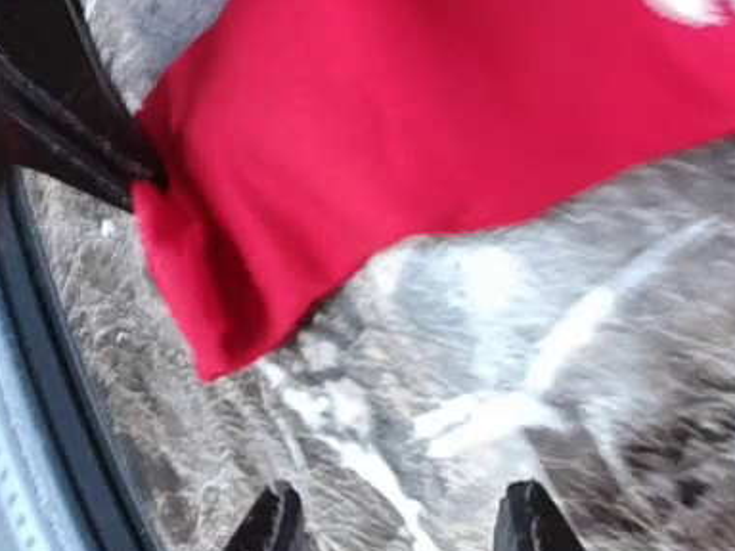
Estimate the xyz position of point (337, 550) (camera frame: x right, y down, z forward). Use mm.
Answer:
(-7, 65, 145)

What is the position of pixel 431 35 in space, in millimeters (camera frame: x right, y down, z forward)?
(11, -44, 114)

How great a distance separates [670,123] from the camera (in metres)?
0.093

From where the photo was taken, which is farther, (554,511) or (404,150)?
(404,150)

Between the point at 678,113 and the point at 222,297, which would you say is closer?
the point at 678,113

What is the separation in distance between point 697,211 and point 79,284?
7.39 inches

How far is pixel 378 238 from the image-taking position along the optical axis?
12.5 centimetres

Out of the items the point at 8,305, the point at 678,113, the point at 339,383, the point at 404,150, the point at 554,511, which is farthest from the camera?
the point at 8,305

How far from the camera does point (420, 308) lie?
0.420 feet

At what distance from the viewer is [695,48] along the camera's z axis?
0.294ft

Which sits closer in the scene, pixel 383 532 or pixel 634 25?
pixel 634 25

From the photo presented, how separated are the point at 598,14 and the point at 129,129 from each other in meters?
0.102

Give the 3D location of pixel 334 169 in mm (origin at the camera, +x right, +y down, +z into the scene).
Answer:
(-7, -21, 127)

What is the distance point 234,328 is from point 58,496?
0.148 metres

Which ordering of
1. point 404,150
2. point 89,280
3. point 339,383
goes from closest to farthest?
point 404,150 → point 339,383 → point 89,280

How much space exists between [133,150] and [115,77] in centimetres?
6.0

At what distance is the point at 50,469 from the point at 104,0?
0.177 m

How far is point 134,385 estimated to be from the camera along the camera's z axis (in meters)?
0.191

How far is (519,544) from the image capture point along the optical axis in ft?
0.224

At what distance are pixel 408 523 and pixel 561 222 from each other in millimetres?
71

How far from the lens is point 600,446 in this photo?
107 mm

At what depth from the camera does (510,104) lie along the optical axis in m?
0.108

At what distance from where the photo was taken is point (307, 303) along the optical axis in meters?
0.139
